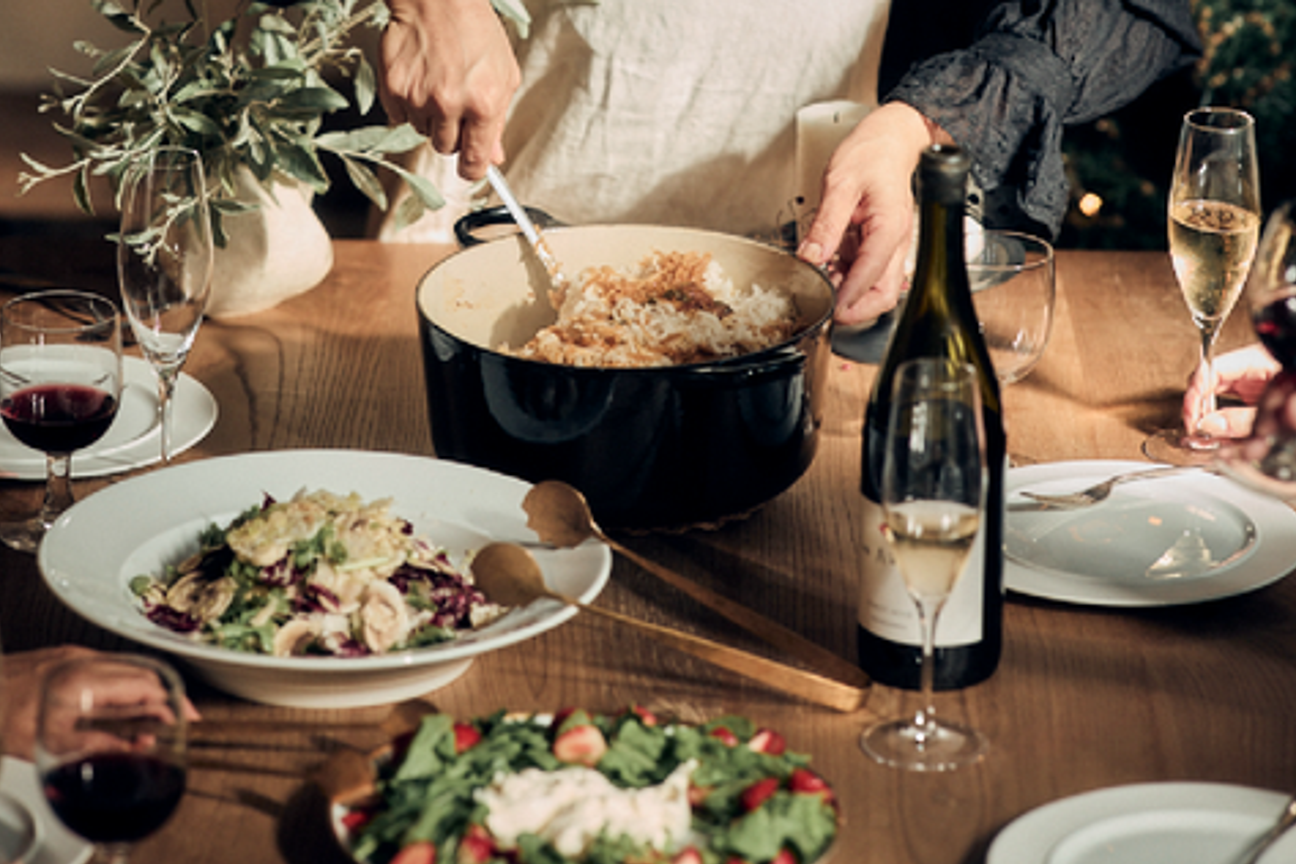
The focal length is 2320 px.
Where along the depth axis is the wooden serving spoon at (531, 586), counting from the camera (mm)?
Close to 1276 millimeters.
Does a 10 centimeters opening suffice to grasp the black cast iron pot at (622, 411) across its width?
No
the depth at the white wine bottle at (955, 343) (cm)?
It's 130.2 centimeters away.
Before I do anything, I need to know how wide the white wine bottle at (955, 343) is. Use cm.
Around 7.7 centimeters across.
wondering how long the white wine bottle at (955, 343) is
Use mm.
Maybe 294 millimeters.
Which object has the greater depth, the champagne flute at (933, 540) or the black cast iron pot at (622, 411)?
The black cast iron pot lies farther out.
